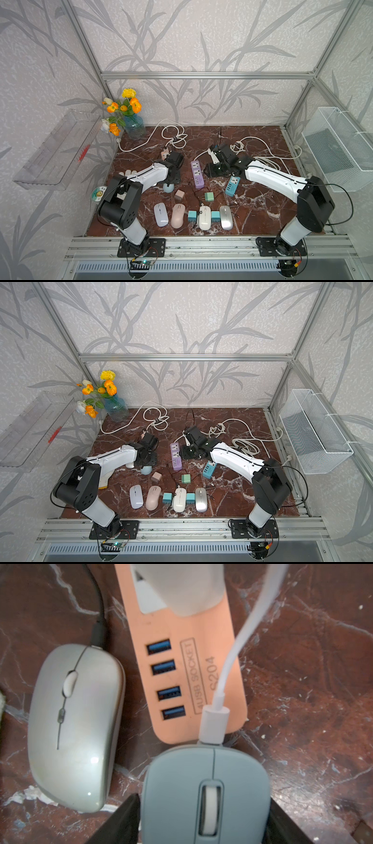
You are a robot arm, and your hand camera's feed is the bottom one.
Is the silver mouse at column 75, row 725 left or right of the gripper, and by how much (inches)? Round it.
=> 3 in left
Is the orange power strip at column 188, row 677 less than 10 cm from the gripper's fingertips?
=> yes
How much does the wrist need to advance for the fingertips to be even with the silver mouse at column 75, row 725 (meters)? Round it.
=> 0.02 m
